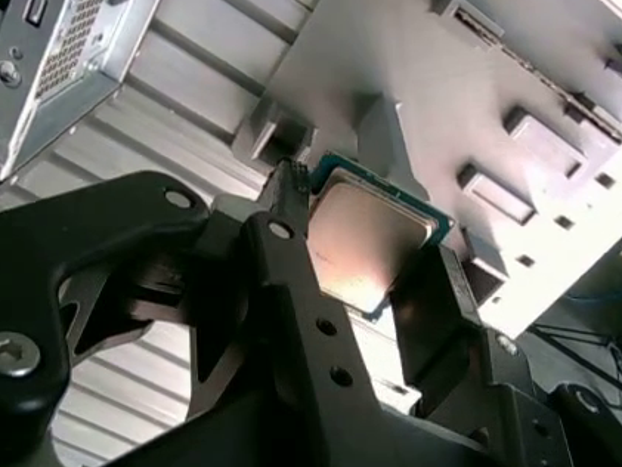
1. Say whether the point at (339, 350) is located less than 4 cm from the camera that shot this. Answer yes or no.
No
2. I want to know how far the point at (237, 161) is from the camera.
Around 41.4 cm
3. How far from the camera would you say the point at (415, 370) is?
Around 13.3 cm
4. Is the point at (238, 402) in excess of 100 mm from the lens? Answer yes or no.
No
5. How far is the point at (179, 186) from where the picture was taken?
Around 11.4 cm
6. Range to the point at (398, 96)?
Around 38.1 cm
